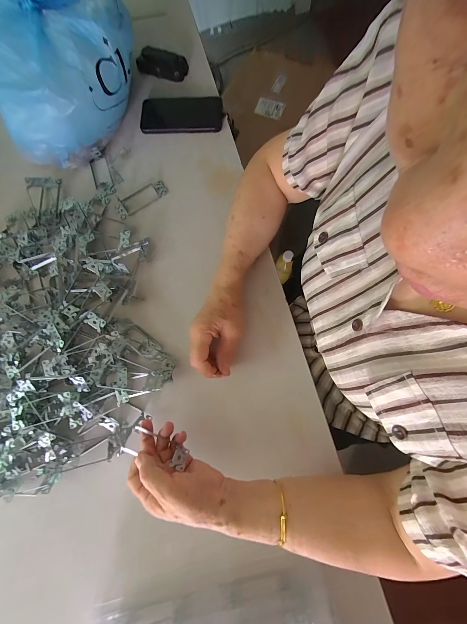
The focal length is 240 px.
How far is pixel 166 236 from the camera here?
0.467 metres

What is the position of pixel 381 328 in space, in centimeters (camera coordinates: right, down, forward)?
(14.5, 1.6, 23.9)

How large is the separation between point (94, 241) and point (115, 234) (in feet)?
0.124

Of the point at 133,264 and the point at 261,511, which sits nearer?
the point at 261,511

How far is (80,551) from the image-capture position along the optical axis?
0.387m

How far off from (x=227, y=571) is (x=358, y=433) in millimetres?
285

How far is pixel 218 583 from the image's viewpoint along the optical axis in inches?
13.54

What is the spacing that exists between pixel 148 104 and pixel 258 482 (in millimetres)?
722

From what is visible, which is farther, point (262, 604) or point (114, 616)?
point (114, 616)

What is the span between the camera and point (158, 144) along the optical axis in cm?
49.8

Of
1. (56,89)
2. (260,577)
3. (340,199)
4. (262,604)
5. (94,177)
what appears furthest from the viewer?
(94,177)

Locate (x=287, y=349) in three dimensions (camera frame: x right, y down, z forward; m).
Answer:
(0.093, 0.064, 0.420)

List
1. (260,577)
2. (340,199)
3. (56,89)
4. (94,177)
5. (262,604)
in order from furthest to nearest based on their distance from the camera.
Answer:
(94,177) → (56,89) → (260,577) → (262,604) → (340,199)

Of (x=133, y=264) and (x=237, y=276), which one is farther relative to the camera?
(x=133, y=264)

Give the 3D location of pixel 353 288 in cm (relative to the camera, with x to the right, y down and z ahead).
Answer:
(13.1, -2.6, 26.8)

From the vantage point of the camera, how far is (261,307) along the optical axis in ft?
1.412

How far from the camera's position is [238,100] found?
38.16 inches

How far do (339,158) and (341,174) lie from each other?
2.8cm

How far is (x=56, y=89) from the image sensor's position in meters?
0.377

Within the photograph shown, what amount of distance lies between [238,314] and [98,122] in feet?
1.436

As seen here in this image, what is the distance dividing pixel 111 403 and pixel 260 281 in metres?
0.328

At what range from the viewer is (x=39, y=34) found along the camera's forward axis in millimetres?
376

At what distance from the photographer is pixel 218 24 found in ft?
4.555
